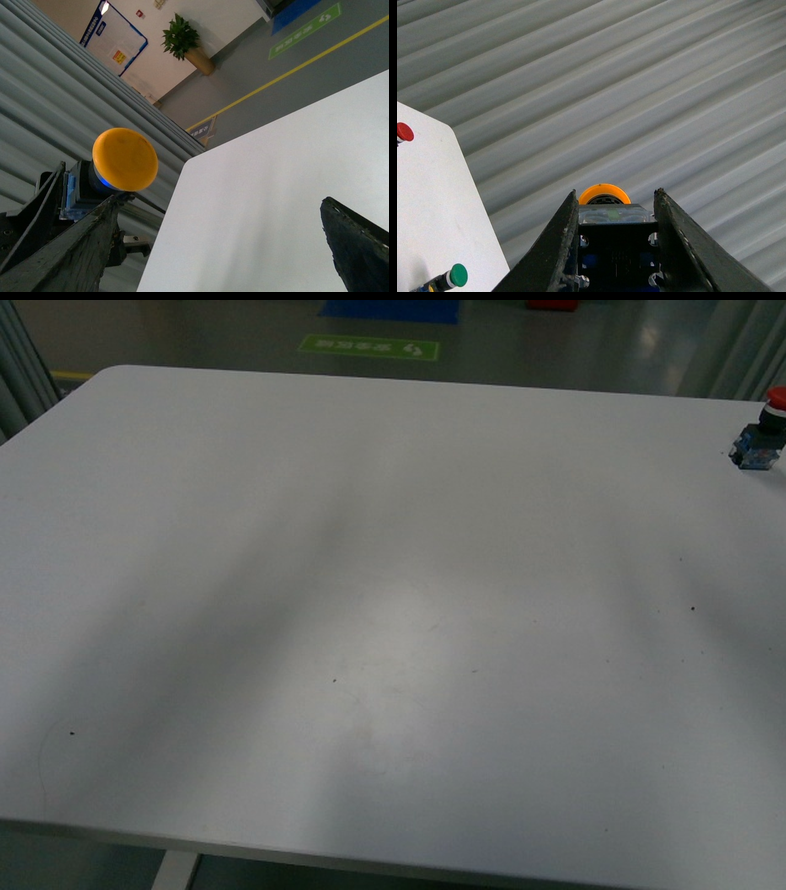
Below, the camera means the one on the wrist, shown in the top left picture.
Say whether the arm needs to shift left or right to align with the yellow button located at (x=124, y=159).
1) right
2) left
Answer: 2
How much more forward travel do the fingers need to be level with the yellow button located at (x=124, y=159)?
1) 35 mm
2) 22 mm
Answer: 1
